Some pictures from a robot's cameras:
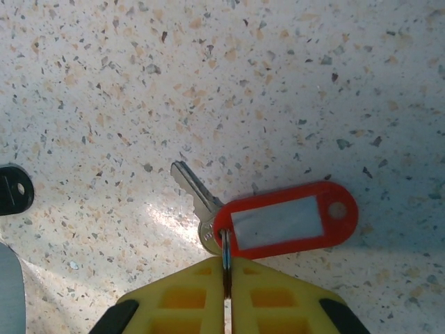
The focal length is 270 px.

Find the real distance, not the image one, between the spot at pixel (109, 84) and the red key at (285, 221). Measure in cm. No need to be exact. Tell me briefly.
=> Estimated: 8 cm.
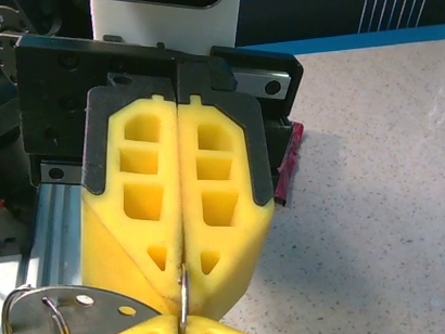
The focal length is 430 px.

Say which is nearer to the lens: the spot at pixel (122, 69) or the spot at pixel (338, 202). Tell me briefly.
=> I'd say the spot at pixel (122, 69).
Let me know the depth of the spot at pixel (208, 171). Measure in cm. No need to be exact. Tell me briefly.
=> It's about 12 cm away.
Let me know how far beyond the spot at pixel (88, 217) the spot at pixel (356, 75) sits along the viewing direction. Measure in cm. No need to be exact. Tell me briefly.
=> 55 cm.
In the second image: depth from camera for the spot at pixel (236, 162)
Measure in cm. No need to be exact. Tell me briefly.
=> It's roughly 12 cm from the lens.
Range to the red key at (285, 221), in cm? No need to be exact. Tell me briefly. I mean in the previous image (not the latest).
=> Maybe 10 cm.
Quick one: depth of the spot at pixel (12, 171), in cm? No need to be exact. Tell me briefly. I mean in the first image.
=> It's roughly 12 cm from the lens.
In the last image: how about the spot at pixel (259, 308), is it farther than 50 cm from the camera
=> no
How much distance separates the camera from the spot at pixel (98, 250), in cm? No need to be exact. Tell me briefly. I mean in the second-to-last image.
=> Somewhere near 12 cm.
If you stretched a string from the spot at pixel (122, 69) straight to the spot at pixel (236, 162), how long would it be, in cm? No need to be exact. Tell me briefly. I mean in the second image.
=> Close to 5 cm.
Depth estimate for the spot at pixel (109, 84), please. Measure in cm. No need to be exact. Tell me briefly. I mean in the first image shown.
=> Looks like 10 cm.
